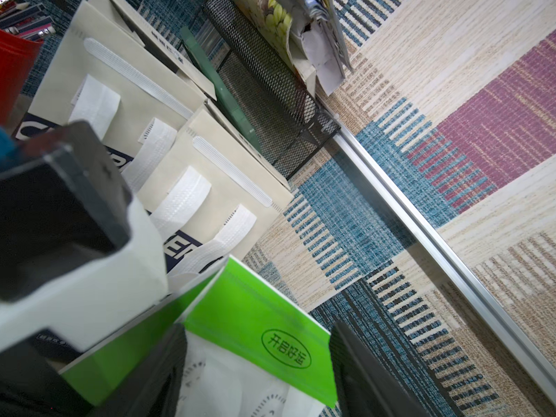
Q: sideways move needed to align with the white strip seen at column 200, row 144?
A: 4.9 centimetres left.
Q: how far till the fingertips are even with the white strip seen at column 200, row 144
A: 13.2 centimetres.
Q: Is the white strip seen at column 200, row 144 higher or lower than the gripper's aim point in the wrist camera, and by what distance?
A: 4.4 centimetres up.
